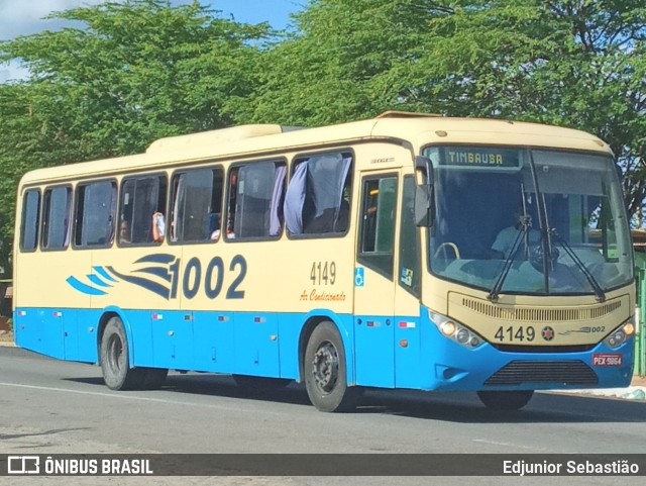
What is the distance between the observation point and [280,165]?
1816 centimetres

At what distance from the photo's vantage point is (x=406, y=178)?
15859 millimetres

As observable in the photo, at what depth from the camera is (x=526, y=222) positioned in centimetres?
1574

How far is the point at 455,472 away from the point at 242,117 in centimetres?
3133

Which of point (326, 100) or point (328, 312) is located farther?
point (326, 100)

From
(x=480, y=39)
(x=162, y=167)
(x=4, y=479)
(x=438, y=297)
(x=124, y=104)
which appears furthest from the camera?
(x=124, y=104)

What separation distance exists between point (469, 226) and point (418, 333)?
47.6 inches

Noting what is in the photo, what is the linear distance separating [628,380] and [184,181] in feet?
22.9

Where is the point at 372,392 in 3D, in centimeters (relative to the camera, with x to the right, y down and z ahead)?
(69, 206, 2103)

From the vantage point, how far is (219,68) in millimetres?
46531

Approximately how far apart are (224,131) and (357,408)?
4.62 metres

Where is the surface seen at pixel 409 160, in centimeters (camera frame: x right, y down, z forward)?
(89, -86, 1582)

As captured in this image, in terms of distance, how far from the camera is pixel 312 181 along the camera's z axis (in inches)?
691

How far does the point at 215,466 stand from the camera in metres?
11.7

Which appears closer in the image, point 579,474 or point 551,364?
point 579,474

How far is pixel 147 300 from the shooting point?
826 inches

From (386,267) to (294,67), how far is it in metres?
23.7

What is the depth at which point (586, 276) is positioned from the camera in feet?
52.3

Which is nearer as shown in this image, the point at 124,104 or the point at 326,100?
the point at 326,100

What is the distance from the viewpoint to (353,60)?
1416 inches

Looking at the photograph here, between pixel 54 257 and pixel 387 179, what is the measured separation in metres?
8.98

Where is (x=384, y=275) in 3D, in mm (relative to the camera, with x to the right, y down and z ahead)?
(642, 340, 16078)

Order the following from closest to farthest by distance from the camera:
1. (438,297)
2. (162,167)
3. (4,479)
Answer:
1. (4,479)
2. (438,297)
3. (162,167)
